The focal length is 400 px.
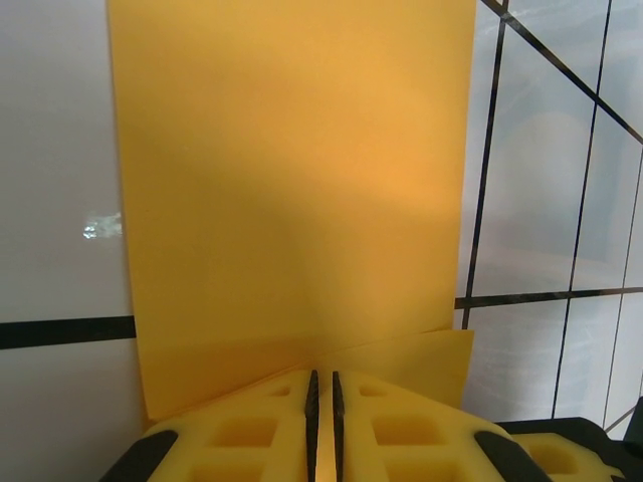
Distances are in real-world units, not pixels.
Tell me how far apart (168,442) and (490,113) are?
0.134 metres

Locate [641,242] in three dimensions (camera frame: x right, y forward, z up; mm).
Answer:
(235, 287, 1)

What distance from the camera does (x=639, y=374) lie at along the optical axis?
0.325 meters

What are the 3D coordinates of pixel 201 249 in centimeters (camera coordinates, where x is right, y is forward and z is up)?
(-2.2, 7.5, -0.1)

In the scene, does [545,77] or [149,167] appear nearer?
[149,167]

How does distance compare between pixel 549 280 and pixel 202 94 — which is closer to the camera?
pixel 202 94

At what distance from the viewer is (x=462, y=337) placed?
138 mm

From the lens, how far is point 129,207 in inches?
2.62

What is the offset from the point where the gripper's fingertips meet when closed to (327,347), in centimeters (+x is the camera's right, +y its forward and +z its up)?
(0.0, 0.5, 0.8)

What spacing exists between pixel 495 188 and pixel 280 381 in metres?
0.106

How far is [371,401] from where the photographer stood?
0.073 meters

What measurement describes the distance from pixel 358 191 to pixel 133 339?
0.060 m

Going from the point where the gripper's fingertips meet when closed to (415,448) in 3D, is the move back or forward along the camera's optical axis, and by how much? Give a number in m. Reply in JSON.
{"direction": "back", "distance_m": 0.035}

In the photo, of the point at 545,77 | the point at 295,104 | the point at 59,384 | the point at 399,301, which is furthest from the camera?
the point at 545,77

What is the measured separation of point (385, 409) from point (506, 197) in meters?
0.109

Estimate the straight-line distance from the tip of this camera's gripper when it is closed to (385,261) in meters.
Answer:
0.037

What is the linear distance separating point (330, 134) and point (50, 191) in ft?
0.186

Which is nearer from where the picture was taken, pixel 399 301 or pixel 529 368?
pixel 399 301

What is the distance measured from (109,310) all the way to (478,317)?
0.123 metres

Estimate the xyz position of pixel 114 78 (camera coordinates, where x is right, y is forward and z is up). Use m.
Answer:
(-0.033, 0.063, 0.026)

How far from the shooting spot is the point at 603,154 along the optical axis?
0.699 ft

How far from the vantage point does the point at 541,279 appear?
0.584 ft

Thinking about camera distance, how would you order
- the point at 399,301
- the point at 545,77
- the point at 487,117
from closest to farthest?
1. the point at 399,301
2. the point at 487,117
3. the point at 545,77

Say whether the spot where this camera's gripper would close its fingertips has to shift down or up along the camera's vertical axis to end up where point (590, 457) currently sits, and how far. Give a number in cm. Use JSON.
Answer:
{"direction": "down", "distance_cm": 2.2}

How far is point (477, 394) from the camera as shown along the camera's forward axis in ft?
0.496

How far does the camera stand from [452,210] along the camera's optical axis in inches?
5.00

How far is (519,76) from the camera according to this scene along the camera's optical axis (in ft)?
0.481
